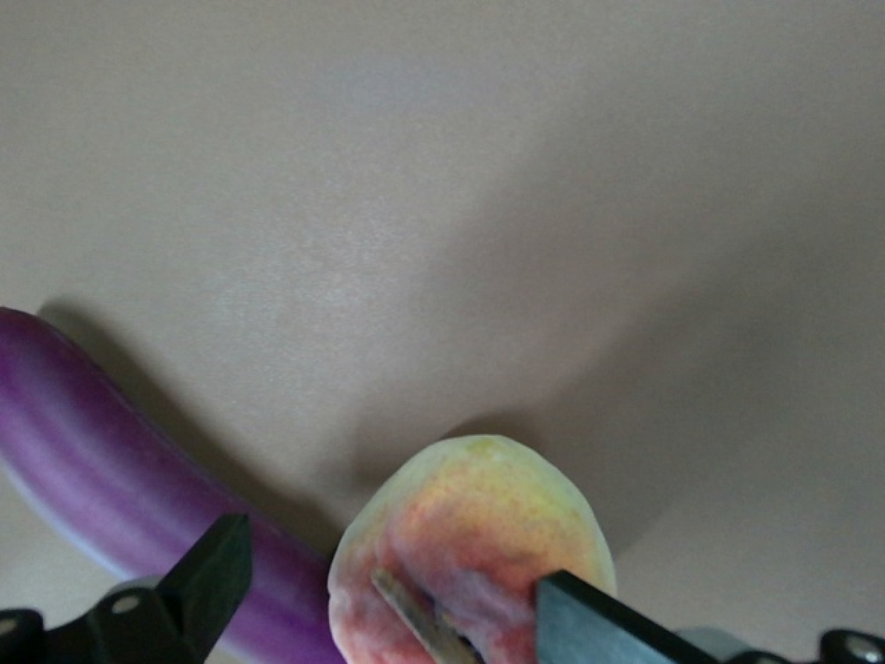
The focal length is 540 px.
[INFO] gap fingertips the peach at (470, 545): 3.1 centimeters.
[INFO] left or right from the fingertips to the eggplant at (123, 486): Left.
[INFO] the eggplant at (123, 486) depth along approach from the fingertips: 0.6 centimeters.
